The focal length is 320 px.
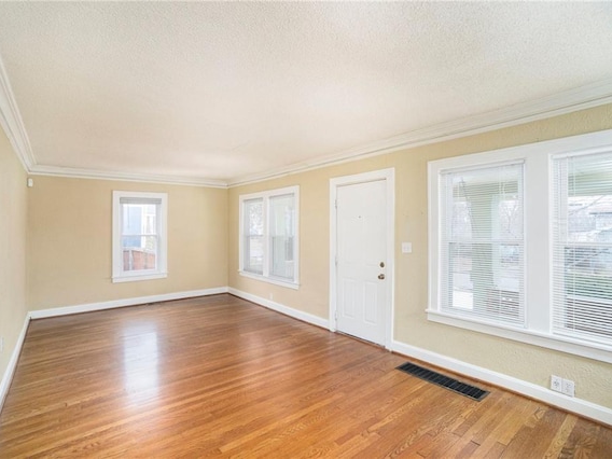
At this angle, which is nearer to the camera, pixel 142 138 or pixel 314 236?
pixel 142 138

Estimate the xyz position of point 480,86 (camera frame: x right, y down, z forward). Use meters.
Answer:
(1.31, -1.08, 2.51)

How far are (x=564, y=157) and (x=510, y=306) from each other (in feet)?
4.37

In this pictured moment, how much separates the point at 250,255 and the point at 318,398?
4.19 m

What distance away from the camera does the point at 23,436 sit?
7.13ft

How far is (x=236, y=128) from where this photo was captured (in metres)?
3.39

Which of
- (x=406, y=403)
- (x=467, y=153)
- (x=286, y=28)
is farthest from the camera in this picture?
(x=467, y=153)

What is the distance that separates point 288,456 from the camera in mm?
2077

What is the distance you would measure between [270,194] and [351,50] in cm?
407

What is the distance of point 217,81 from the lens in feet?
7.56

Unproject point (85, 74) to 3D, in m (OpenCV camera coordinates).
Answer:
(-1.52, -1.07, 2.17)

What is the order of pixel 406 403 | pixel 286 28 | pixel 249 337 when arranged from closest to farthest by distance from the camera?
pixel 286 28 < pixel 406 403 < pixel 249 337

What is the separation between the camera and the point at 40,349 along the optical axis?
12.3ft

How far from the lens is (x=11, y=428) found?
2264 mm

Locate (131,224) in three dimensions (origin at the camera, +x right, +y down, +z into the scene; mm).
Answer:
(-3328, -92, 6033)

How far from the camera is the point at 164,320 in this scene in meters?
5.04

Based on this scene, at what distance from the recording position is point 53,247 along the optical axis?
519 cm

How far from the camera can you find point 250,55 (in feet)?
6.48

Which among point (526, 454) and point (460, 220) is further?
point (460, 220)

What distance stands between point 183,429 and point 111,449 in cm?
46

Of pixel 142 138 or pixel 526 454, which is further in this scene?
pixel 142 138

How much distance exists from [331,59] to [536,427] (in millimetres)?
3001

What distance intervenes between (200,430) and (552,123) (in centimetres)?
369
